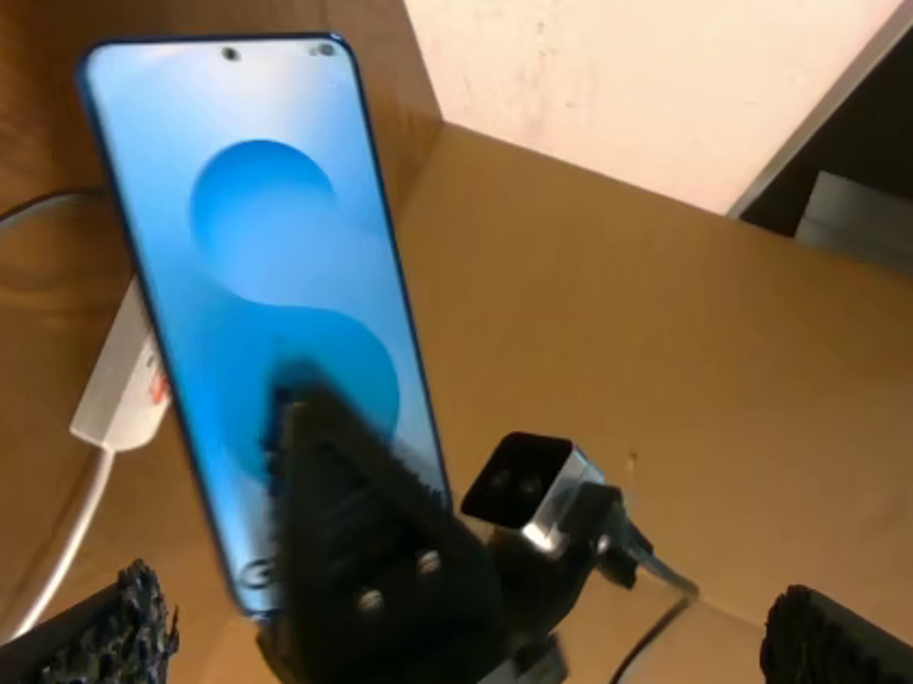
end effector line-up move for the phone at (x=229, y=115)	6 cm left; 5 cm up
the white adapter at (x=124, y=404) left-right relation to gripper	left
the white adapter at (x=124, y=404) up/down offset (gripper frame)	13 cm down
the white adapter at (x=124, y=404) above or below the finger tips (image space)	above
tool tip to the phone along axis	13 cm
